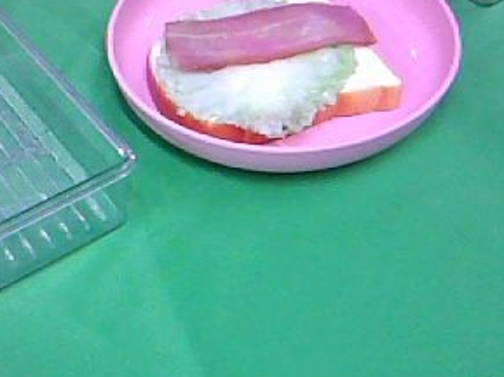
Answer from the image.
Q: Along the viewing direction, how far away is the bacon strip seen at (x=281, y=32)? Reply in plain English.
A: From the lens, the bacon strip seen at (x=281, y=32) is about 51.8 cm away.
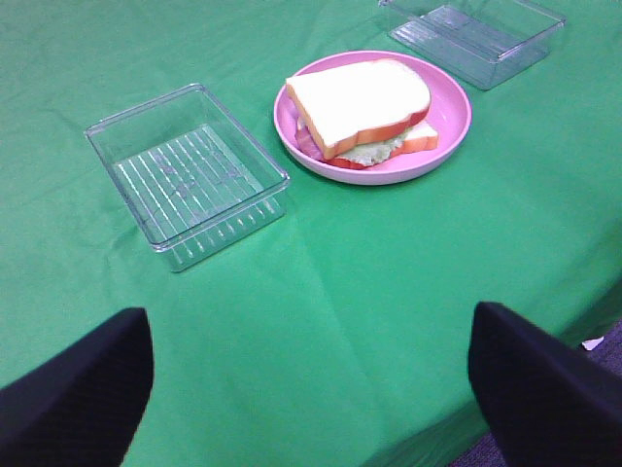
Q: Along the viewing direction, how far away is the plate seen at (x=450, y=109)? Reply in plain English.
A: From the lens, the plate seen at (x=450, y=109) is about 53.4 cm away.
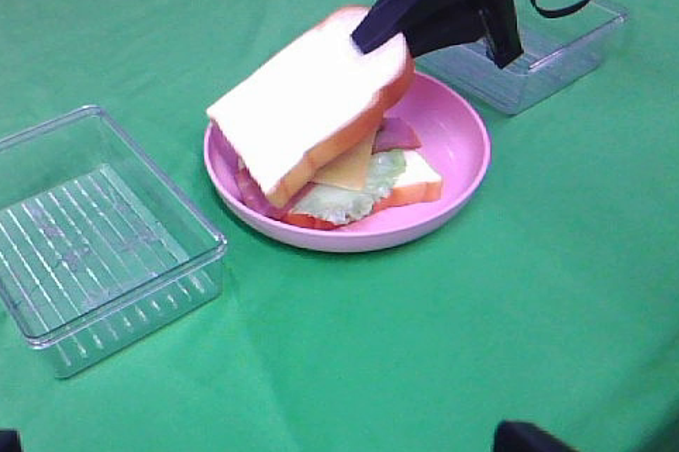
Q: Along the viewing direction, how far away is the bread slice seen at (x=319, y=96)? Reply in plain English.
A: From the lens, the bread slice seen at (x=319, y=96) is about 46.1 cm away.
